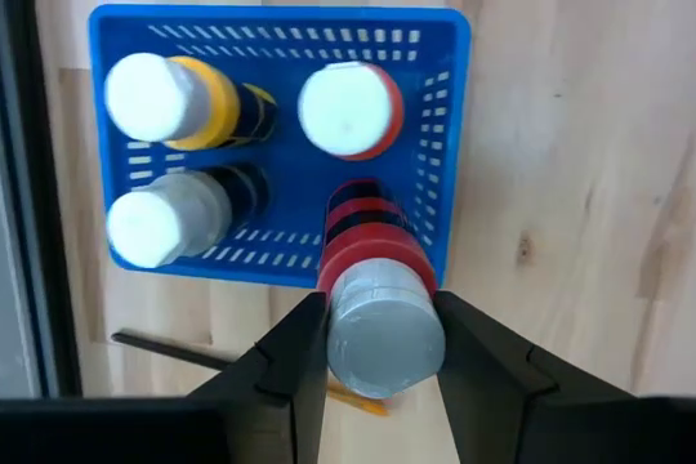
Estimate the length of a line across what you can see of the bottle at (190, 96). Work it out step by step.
True size: about 3.1 cm
Edge pixels: (178, 148), (200, 60)
Size in the image = sqrt((200 - 178)^2 + (148 - 60)^2) = 91 px
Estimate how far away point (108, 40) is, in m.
0.170
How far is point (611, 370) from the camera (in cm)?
23.2
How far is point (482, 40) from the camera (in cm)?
20.0
